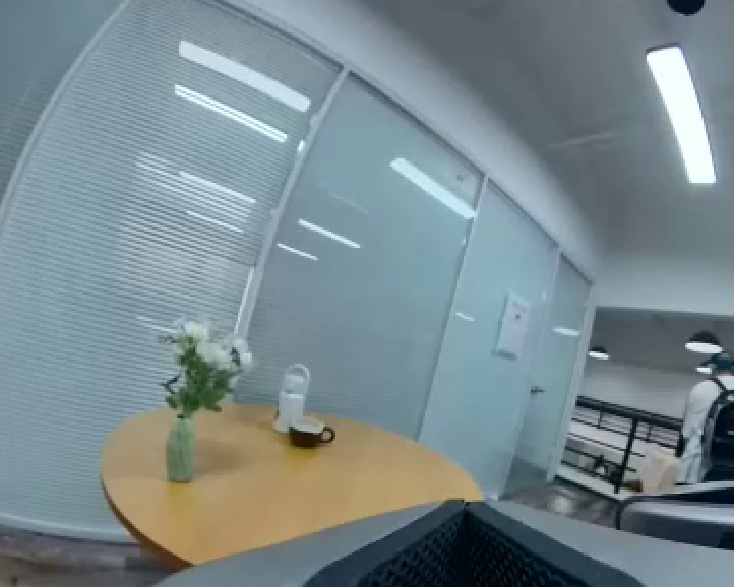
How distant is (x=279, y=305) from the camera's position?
137.7 cm

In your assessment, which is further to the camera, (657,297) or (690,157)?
(657,297)

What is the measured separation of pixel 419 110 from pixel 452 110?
300 mm

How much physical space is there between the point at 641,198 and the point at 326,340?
3.717m

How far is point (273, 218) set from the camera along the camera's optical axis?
136.7cm

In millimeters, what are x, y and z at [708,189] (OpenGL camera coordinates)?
(3352, 1324, -1926)

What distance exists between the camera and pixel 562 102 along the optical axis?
224.2 cm

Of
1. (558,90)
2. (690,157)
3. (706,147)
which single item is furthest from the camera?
(558,90)

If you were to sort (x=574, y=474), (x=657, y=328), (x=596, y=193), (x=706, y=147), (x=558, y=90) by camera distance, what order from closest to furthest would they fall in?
(x=706, y=147)
(x=558, y=90)
(x=574, y=474)
(x=596, y=193)
(x=657, y=328)

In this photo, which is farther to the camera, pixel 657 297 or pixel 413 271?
pixel 657 297

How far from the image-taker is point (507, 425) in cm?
208.6

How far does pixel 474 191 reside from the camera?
191.2cm

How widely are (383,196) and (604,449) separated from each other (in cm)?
356.4

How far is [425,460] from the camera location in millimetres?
893

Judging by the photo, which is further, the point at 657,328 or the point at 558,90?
the point at 657,328

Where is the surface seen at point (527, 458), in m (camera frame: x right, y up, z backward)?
(1.408, -1.492, -2.244)

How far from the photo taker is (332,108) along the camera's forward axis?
148.3 cm

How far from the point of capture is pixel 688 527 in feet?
0.195

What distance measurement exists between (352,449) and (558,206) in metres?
2.631

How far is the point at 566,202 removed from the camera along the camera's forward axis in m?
2.450

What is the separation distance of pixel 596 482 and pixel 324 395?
3.094 m

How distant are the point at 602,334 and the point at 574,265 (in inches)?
85.66

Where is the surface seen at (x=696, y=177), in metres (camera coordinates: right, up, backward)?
(2.230, 0.997, -1.381)
